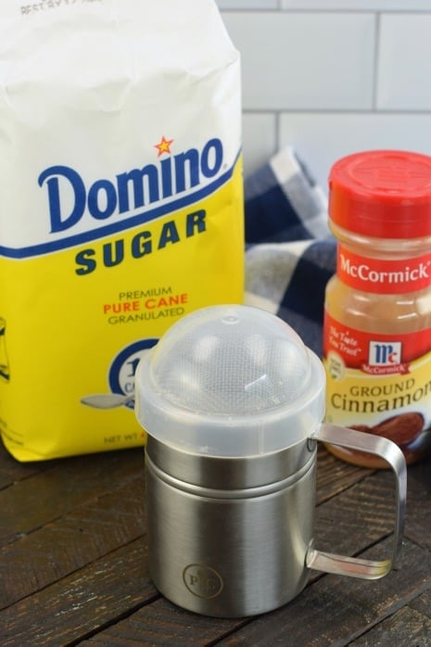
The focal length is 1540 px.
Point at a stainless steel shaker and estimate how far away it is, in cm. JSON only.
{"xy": [238, 462], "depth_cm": 57.8}
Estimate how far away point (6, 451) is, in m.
0.733
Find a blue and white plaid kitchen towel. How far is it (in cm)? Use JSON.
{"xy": [287, 245], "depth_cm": 79.7}
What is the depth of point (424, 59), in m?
0.812
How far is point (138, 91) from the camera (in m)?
0.652
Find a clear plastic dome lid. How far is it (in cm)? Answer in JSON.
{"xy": [230, 385], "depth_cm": 58.2}
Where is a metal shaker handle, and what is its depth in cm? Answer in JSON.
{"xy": [400, 502], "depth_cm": 59.4}
